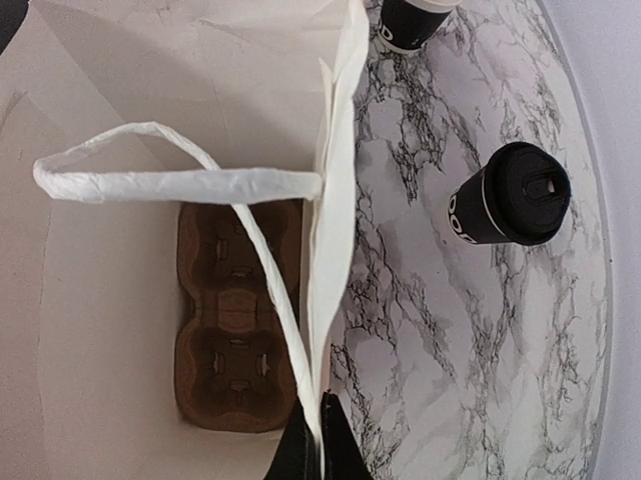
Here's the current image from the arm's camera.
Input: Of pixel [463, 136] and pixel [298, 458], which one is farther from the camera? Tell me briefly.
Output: Of pixel [298, 458] and pixel [463, 136], the more distant from the viewpoint is pixel [463, 136].
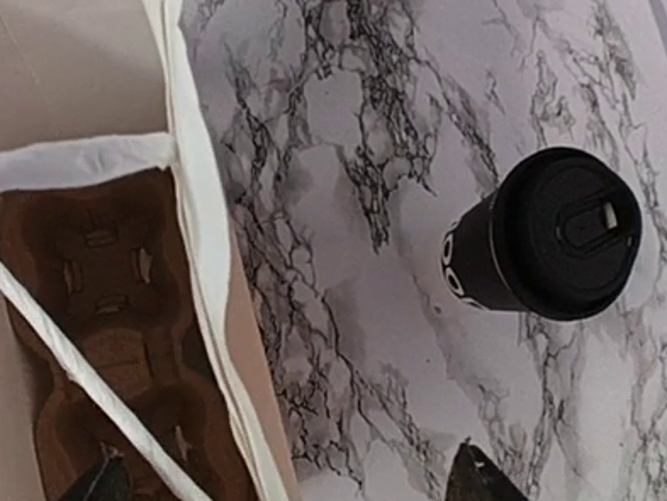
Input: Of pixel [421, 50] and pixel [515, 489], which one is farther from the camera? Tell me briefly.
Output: Of pixel [515, 489] and pixel [421, 50], the more distant from the viewpoint is pixel [421, 50].
